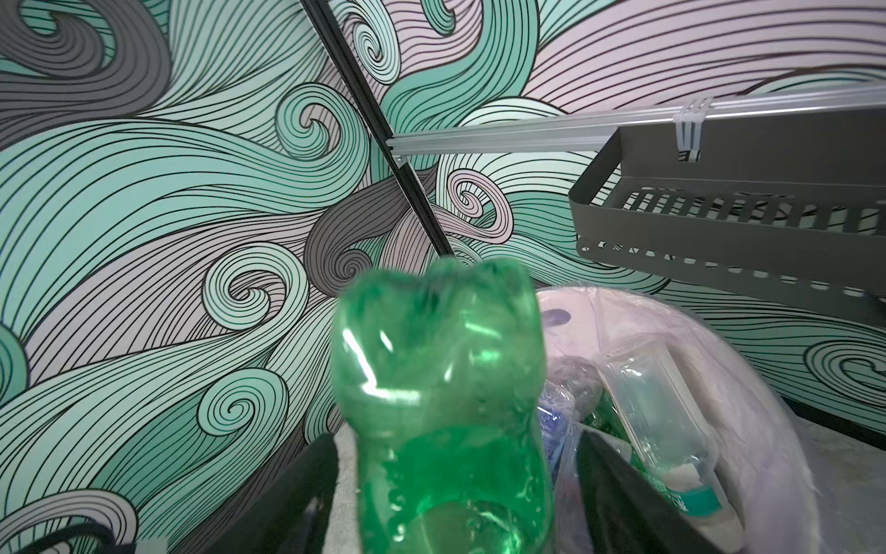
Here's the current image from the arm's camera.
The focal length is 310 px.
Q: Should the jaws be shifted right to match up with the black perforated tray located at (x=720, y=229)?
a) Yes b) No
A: a) Yes
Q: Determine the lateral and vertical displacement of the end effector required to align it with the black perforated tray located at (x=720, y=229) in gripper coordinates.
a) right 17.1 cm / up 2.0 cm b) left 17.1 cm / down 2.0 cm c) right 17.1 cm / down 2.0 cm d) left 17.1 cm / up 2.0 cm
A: a) right 17.1 cm / up 2.0 cm
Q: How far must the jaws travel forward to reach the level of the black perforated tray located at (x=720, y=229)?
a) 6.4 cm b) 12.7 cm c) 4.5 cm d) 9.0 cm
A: b) 12.7 cm
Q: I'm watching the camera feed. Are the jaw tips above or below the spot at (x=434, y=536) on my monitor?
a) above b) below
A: a) above
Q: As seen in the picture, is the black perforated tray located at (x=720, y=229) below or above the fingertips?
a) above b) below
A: a) above
